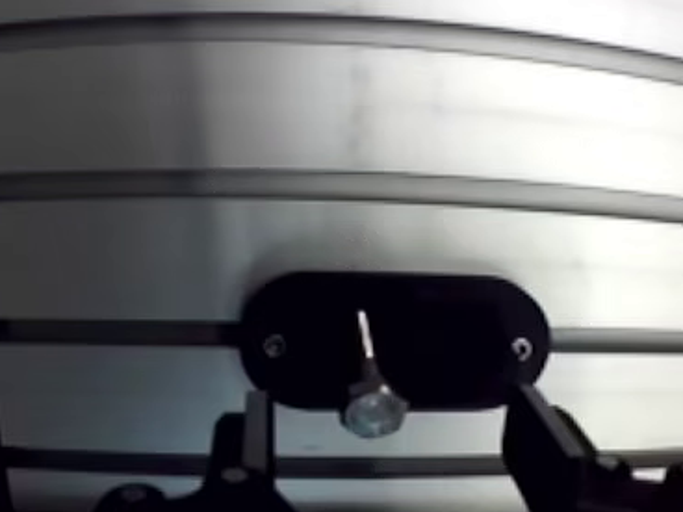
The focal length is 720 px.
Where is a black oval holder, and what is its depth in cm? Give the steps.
Position in the image: (457, 325)
Opposite edges: (240, 339), (550, 344)
Size in pixels = √((550 − 240)² + (344 − 339)²) = 310 px
Physical size ≈ 10.4 cm
Depth = focal length × physical size / size in pixels = 720 × 10.4 / 310 = 24.2 cm
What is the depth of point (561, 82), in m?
0.21
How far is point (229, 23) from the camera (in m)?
0.21
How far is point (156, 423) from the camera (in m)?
0.25
